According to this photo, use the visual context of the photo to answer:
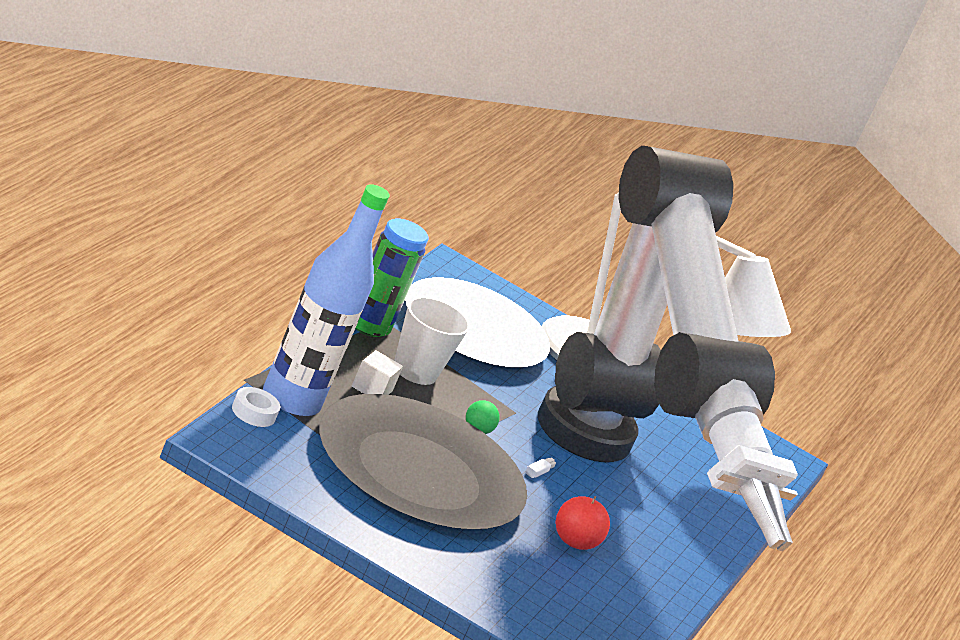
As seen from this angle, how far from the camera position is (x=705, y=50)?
23.397ft

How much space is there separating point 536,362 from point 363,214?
0.488 metres

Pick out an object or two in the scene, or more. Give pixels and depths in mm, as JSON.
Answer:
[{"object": "block", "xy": [377, 374], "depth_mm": 3595}, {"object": "ball", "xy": [483, 416], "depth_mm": 3609}]

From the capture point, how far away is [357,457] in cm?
346.8

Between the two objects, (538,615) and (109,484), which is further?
(109,484)

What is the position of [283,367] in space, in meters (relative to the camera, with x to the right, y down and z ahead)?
(-0.237, 0.057, 3.491)

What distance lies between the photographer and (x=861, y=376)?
6.408m

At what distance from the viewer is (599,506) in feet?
11.404

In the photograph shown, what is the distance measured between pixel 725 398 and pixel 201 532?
5.673 ft

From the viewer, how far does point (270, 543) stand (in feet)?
16.306

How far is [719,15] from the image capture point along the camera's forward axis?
23.240ft

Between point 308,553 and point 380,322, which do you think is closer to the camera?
point 380,322

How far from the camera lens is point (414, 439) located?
3.557 meters

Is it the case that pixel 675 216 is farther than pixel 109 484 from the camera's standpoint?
No

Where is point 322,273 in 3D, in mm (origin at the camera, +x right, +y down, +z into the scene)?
(-187, -55, 3430)

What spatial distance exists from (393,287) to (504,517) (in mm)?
398

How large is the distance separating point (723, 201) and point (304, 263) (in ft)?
7.803

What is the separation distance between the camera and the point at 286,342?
3.486m
